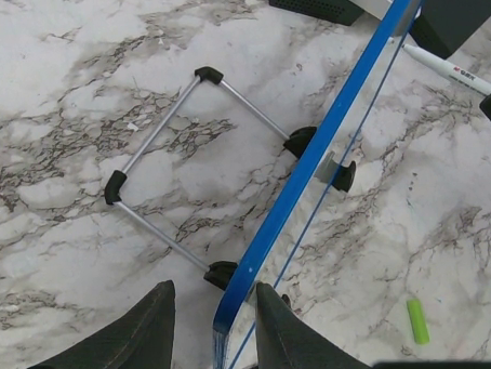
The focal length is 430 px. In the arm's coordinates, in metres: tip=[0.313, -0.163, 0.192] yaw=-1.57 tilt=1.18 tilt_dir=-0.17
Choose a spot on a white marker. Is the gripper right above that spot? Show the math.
White marker: at (438, 65)
Spot straight below the gripper: (214, 292)
Gap right in the picture ≈ 0.170 m
Gap up in the picture ≈ 0.168 m
Picture right, in the arm's axes = (cos(yaw), sin(yaw)) = (cos(-1.57), sin(-1.57)) = (0.001, -1.000)
Picture up, in the arm's axes = (-sin(yaw), cos(yaw)) = (1.000, 0.001)
Move = gap right · picture right + gap up · picture up = 0.170 · (0.001, -1.000) + 0.168 · (1.000, 0.001) = (0.168, -0.170) m
Target = tip + move = (0.313, -0.163) + (0.168, -0.170) = (0.481, -0.333) m
Distance to move = √(0.168² + (-0.170)²) = 0.239 m
Lined up (within 0.02 m)? 0.239 ≥ 0.02, so no
